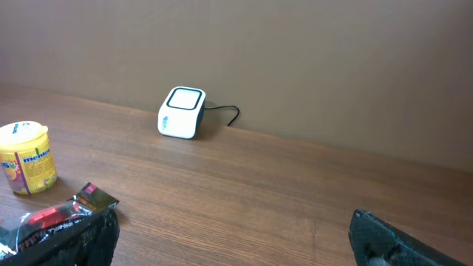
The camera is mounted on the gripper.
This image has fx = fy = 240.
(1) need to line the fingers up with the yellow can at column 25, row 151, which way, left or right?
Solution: left
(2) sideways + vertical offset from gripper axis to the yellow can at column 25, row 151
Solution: 279 millimeters to the left and 84 millimeters down
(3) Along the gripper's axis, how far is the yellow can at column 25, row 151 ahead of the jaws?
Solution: about 202 millimeters
